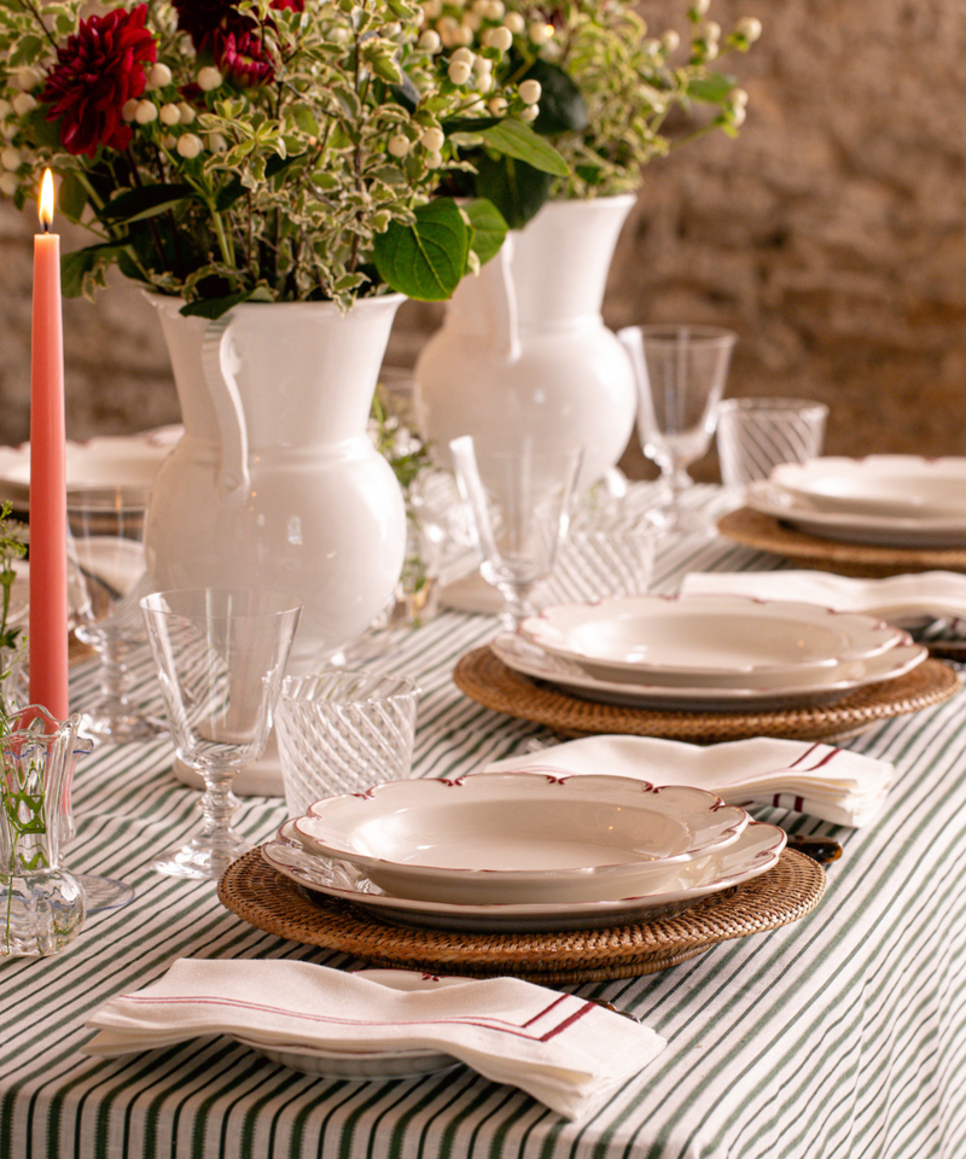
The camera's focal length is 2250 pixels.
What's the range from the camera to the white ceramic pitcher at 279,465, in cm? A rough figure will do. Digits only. 154
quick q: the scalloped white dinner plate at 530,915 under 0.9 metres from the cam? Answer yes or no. No
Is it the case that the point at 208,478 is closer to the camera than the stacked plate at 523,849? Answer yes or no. No
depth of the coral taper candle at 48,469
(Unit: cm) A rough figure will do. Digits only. 129
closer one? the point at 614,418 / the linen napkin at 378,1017 linen napkin at 378,1017
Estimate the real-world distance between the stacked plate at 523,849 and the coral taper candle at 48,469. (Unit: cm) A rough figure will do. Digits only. 35
